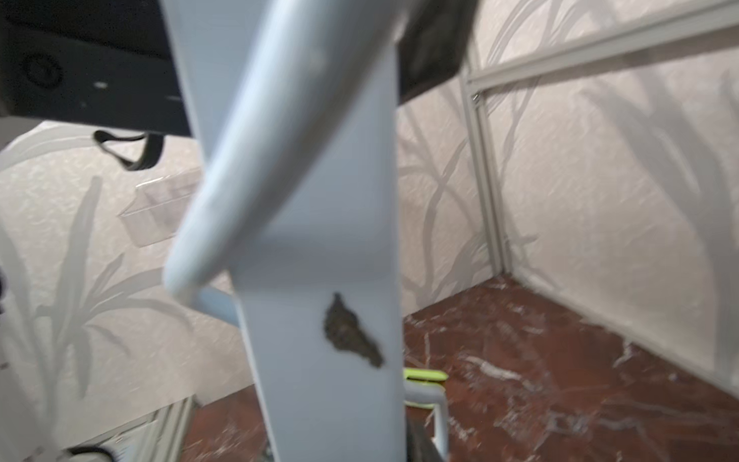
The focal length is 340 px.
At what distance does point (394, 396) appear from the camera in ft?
0.21

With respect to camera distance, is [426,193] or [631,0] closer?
[631,0]

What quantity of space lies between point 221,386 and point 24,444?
411mm

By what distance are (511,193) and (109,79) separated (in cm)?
72.2

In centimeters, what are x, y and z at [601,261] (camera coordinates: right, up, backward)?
(36.9, -4.6, -57.1)

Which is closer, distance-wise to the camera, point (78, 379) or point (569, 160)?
point (569, 160)

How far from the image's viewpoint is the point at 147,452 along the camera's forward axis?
0.56 metres

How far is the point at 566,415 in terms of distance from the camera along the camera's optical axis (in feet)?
1.45

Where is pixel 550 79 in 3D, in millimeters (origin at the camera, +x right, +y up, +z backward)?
(274, 216, -545)

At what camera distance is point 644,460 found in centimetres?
37.5

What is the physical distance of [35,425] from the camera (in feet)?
1.01

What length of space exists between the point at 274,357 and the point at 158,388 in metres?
0.78

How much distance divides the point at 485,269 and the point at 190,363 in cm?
67.6

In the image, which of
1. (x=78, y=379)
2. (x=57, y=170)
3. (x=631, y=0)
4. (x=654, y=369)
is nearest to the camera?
(x=631, y=0)

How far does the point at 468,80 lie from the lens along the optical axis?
67.1 centimetres

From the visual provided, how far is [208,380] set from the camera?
68.0 centimetres

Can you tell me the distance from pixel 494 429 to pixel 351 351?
0.47m

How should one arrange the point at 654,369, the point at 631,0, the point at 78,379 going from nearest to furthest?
the point at 631,0 → the point at 654,369 → the point at 78,379

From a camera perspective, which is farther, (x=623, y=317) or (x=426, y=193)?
(x=426, y=193)

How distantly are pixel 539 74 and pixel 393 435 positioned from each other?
56.7 centimetres

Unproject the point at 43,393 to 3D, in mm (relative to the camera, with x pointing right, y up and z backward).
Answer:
(-624, -289, -599)

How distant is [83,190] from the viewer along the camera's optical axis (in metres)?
0.56

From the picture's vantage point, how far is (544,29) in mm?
526
